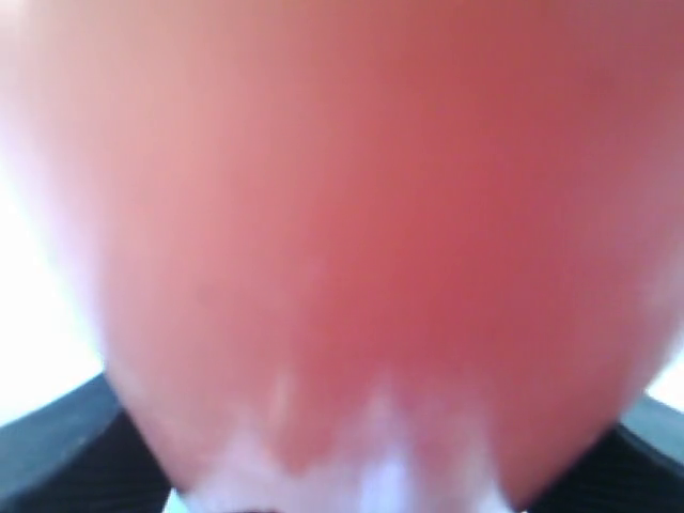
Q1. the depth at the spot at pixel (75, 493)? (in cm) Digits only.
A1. 6.9

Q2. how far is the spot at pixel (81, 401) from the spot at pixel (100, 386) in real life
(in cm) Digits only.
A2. 0.5

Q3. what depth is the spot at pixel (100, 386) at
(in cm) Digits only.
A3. 8.4

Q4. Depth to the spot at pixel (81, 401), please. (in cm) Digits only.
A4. 8.0

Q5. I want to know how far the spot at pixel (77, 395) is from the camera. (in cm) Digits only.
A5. 8.1

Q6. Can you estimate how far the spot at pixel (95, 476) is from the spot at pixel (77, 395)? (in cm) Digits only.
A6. 1.4

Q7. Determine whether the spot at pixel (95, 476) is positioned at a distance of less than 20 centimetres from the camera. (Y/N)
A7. Y

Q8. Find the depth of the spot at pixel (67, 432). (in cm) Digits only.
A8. 7.2

